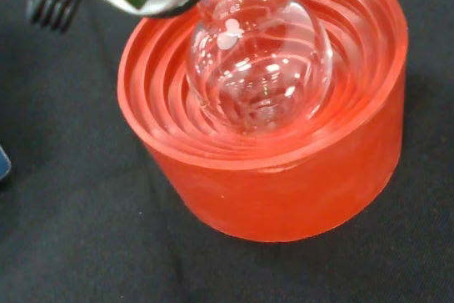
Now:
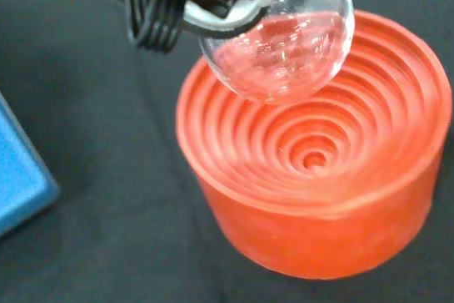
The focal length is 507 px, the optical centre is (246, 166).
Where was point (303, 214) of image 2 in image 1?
[243, 166]
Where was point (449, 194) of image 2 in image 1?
[419, 145]
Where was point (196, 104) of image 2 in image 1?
[137, 60]
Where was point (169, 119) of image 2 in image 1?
hidden
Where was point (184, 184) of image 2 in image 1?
[142, 152]
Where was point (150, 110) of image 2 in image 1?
[109, 79]
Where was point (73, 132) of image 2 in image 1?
[31, 106]
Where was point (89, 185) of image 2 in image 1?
[45, 159]
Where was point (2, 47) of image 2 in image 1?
out of view
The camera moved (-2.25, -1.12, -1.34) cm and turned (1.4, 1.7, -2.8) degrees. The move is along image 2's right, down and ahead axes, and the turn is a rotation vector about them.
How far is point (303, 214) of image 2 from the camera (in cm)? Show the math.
Match in image 1: (243, 166)
Lens distortion: small
With the camera's turn undone = (243, 166) rotated by (-1.4, -1.7, 2.8) degrees = (228, 178)
Shift in x = 228 - 303 = -75 px
Pixels from centre = 228 - 246 = -18 px
Depth = (focal length * move right - pixels from centre * move ahead) / shift = (507 * (-2.25) - (-18) * (-1.34)) / (-75) = (-1140.75 - 24.12) / (-75) = -1164.87 / (-75) = 15.5 cm
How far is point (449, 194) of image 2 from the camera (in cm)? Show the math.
Match in image 1: (419, 145)
Lens distortion: small
With the camera's turn undone = (419, 145) rotated by (-1.4, -1.7, 2.8) degrees = (403, 166)
Shift in x = 403 - 449 = -46 px
Pixels from centre = 403 - 246 = 157 px
Depth = (focal length * move right - pixels from centre * move ahead) / shift = (507 * (-2.25) - 157 * (-1.34)) / (-46) = (-1140.75 - (-210.38)) / (-46) = -930.37 / (-46) = 20.2 cm
